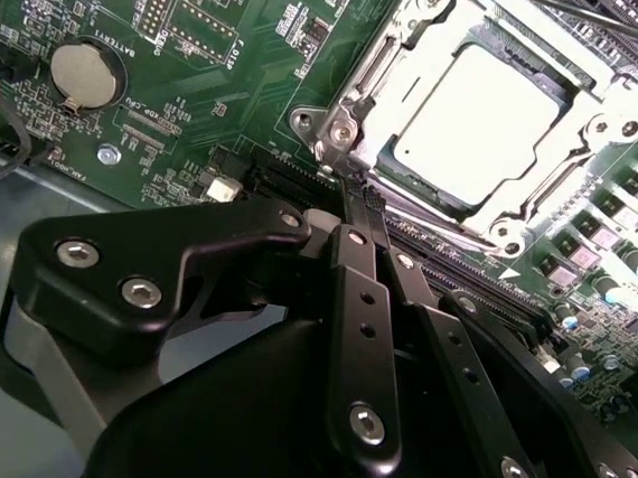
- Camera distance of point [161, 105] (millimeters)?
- I'd say 146 mm.
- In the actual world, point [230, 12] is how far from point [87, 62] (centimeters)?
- Approximately 4.6 cm.
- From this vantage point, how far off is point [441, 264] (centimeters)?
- The depth is 17.4 cm.
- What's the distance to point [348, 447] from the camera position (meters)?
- Close to 0.059 m.
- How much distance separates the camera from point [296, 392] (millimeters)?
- It's about 73 mm away.
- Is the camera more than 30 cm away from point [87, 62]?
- no
